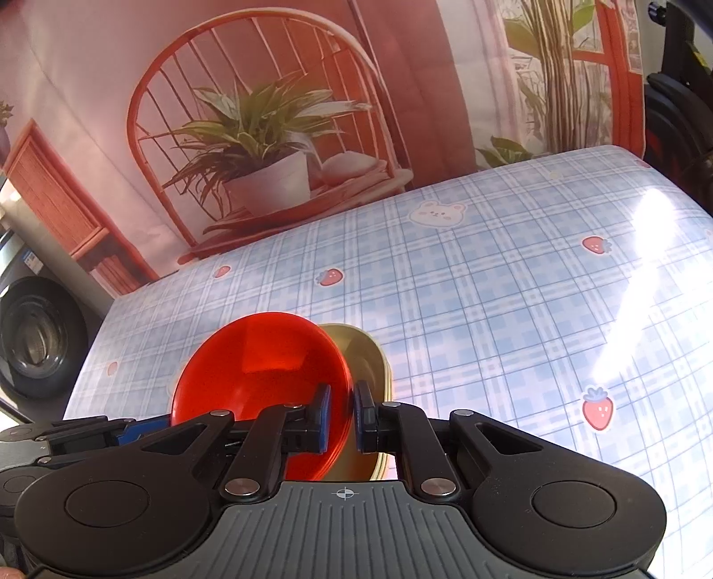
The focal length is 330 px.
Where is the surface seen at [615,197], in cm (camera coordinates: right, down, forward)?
(30.1, -12.5, 26.0)

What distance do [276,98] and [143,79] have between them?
0.21 meters

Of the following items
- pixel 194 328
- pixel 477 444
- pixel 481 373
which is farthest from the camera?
pixel 194 328

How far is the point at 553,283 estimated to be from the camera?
0.778ft

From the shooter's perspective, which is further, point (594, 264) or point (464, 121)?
point (464, 121)

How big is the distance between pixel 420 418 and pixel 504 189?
343 mm

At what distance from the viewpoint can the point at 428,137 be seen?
17.94 inches

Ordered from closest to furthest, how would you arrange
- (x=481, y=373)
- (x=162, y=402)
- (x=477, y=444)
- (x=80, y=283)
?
(x=477, y=444), (x=481, y=373), (x=162, y=402), (x=80, y=283)

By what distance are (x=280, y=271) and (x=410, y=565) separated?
365mm

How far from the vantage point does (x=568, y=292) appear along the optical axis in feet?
0.74

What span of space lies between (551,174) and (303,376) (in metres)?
0.37

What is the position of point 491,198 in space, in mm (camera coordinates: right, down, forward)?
(166, -125, 332)

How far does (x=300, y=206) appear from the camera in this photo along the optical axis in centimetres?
52.6

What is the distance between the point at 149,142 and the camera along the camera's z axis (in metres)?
0.41

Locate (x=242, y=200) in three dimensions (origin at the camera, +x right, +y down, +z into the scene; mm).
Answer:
(-167, -184, 518)

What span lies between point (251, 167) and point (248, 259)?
6.23 inches

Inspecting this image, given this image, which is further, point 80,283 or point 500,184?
point 80,283

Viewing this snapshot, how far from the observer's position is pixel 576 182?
0.973 feet

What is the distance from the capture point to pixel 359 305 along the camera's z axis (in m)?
0.30

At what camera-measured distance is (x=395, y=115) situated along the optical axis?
427mm

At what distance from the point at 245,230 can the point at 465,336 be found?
0.45m

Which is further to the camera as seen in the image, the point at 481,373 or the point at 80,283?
the point at 80,283

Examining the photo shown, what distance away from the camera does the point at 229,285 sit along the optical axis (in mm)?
410
